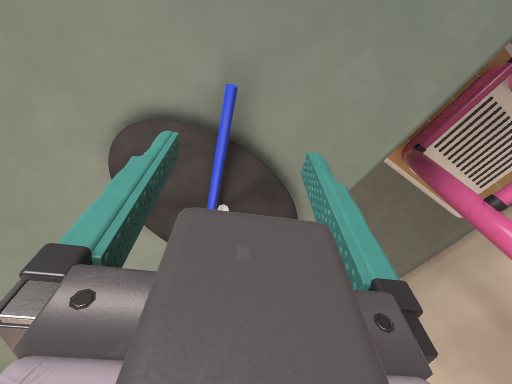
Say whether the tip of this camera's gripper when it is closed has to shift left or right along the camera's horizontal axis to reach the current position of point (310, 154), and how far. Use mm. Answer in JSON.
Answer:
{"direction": "right", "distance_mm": 43}

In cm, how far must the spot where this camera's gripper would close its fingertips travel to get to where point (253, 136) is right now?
15.8

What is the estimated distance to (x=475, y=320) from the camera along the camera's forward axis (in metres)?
1.331

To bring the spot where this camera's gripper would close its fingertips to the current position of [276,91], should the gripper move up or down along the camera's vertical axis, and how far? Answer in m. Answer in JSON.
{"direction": "up", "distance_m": 0.088}

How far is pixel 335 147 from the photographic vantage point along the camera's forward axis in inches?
13.04

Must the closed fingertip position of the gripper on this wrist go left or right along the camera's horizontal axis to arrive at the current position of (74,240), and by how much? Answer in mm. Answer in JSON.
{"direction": "left", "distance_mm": 47}

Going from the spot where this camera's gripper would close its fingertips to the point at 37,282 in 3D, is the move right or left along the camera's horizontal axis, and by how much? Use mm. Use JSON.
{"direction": "left", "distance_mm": 46}

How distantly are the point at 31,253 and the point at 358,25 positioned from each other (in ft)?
1.835

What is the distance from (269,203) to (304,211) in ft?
0.224

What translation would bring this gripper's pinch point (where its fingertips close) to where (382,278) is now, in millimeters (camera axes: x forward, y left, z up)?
(-81, -50, -53)

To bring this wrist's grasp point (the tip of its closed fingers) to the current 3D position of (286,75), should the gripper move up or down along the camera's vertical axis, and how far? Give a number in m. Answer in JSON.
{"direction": "up", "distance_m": 0.102}

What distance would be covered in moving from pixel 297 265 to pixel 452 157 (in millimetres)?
1132

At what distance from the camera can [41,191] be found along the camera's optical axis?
0.350 m

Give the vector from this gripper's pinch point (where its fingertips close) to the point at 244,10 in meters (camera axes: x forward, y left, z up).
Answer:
(0.079, 0.003, 0.149)

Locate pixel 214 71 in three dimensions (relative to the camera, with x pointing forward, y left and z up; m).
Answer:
(0.275, 0.044, 0.129)

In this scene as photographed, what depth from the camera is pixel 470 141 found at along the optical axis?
88.9cm

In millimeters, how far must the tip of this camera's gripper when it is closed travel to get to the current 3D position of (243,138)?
158

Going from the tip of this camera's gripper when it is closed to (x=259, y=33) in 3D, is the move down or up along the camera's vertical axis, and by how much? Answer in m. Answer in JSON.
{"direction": "up", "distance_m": 0.134}

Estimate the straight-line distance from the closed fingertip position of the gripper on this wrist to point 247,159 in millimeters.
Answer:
150

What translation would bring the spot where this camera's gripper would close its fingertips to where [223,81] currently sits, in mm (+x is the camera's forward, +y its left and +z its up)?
(114, 27, 96)
